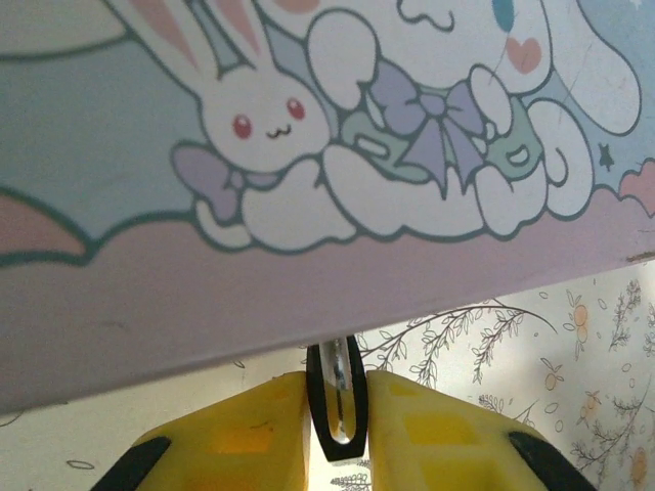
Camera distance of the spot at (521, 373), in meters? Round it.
0.18 meters
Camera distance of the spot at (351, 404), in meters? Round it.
0.09 meters
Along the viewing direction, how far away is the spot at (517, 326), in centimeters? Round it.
18 centimeters
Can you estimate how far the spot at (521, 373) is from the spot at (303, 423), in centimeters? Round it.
14 centimeters
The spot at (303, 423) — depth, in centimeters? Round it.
8 centimeters
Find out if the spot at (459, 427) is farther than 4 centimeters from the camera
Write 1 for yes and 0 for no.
1
